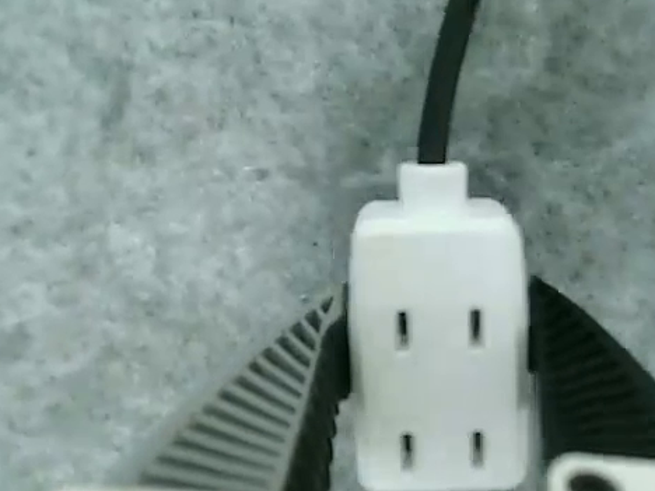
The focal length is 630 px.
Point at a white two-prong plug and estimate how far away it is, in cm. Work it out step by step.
Position in the image: (438, 269)
Edge pixels: (349, 330), (526, 325)
Size in pixels = √((526 - 349)² + (330 - 325)²) = 177 px
Actual size ≈ 3.1 cm
Depth = focal length × actual size / size in pixels = 630 × 3.1 / 177 = 11.0 cm
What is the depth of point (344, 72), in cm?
13.2
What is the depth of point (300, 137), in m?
0.13
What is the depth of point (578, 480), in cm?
7.0
